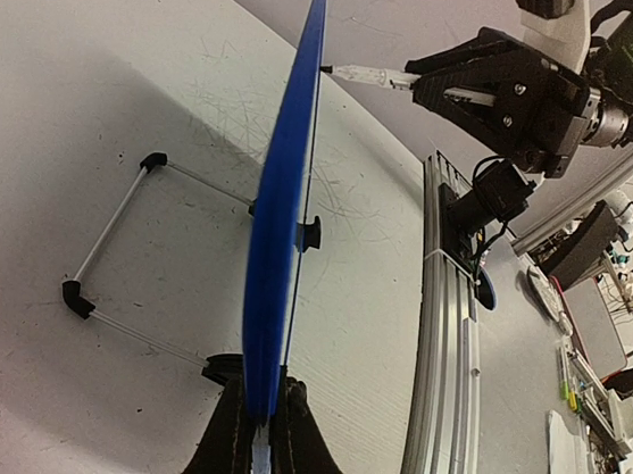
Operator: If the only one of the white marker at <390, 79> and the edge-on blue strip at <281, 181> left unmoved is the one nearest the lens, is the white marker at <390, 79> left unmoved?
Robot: No
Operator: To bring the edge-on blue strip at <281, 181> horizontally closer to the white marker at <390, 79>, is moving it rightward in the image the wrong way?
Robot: No
